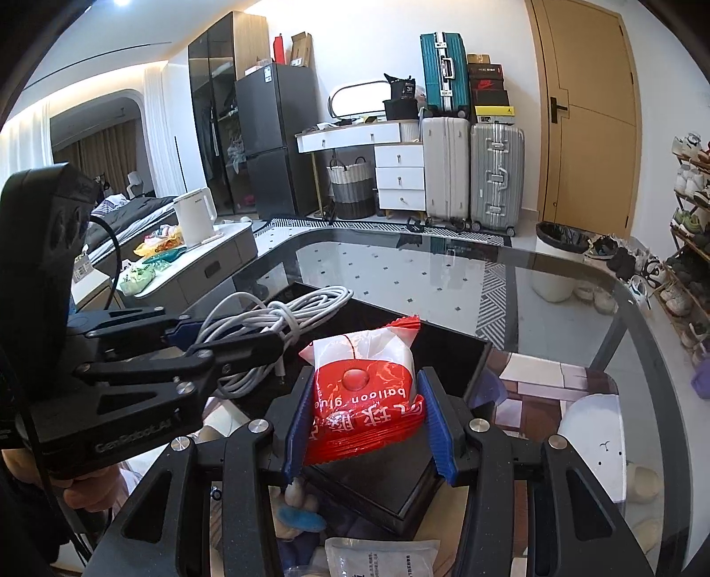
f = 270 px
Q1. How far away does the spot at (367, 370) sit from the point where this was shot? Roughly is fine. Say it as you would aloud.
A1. one hundred twelve millimetres

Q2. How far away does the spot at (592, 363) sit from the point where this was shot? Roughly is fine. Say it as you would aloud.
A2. two hundred fifteen millimetres

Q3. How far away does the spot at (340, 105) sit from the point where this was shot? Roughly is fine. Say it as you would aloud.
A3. one thousand eight hundred twenty-five millimetres

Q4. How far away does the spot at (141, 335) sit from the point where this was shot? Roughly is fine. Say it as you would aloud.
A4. one hundred eighteen millimetres

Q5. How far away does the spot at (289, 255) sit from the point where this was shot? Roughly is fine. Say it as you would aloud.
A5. five hundred eleven millimetres

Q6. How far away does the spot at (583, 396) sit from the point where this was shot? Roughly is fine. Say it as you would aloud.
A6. one hundred eighty-four millimetres

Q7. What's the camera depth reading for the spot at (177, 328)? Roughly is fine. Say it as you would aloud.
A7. one hundred thirty millimetres

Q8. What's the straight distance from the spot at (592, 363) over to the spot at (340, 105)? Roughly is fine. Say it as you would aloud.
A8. two thousand four hundred thirty-three millimetres

